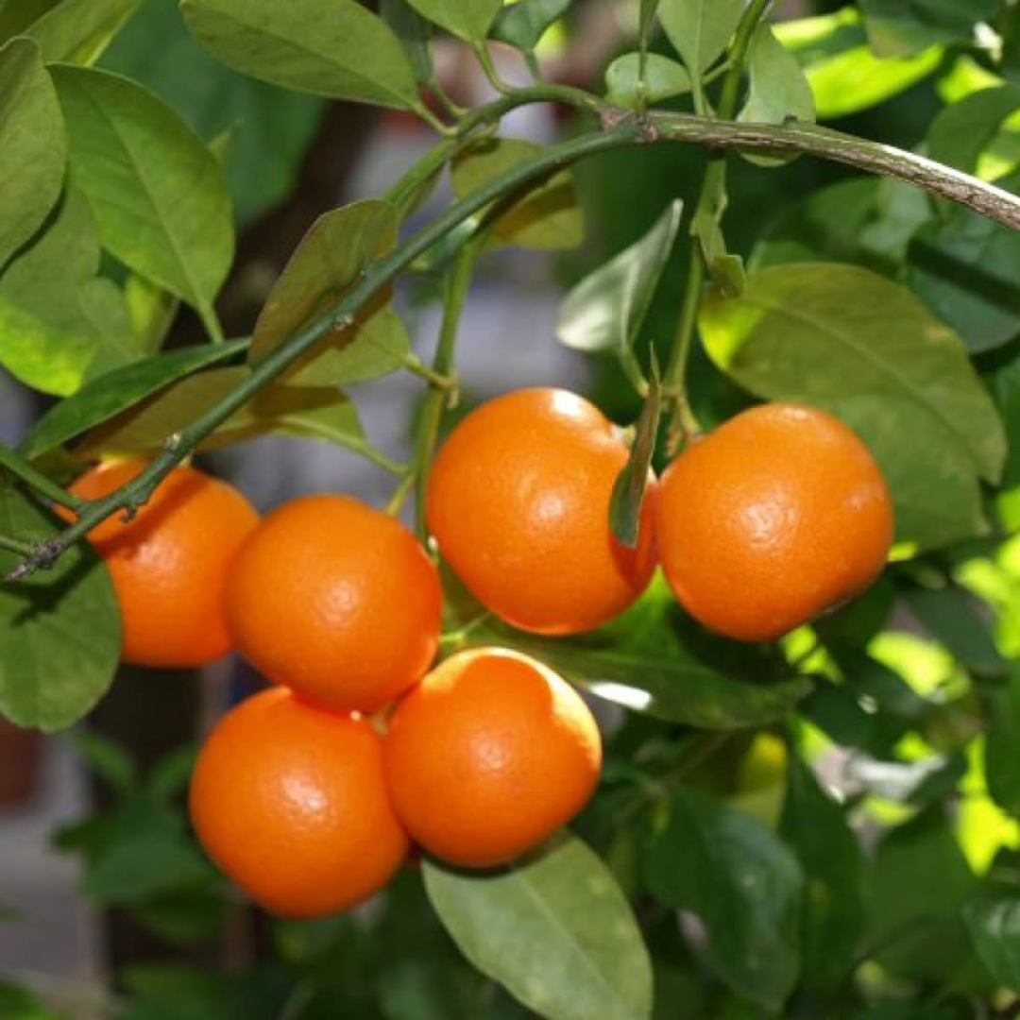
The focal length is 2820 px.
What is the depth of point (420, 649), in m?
0.52
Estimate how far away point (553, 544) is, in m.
0.50
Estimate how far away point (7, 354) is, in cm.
52.4
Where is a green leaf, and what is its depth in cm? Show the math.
Position in the image: (666, 666)
Edges: (476, 629), (801, 697)
Size in the image = sqrt((801 - 476)^2 + (697 - 629)^2) = 332 px
Real size ≈ 6.5 cm
Distance = focal length * real size / size in the image = 2820 * 6.5 / 332 = 55.2 cm
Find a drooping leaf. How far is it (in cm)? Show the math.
Position in the image: (870, 383)
Edges: (750, 278), (993, 480)
Size in the image = sqrt((993 - 750)^2 + (480 - 278)^2) = 316 px
Real size ≈ 6.1 cm
Distance = focal length * real size / size in the image = 2820 * 6.1 / 316 = 54.4 cm
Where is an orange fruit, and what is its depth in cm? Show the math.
Position in the image: (537, 513)
Edges: (491, 400), (586, 629)
Size in the image = sqrt((586 - 491)^2 + (629 - 400)^2) = 248 px
Real size ≈ 4.5 cm
Distance = focal length * real size / size in the image = 2820 * 4.5 / 248 = 51.2 cm
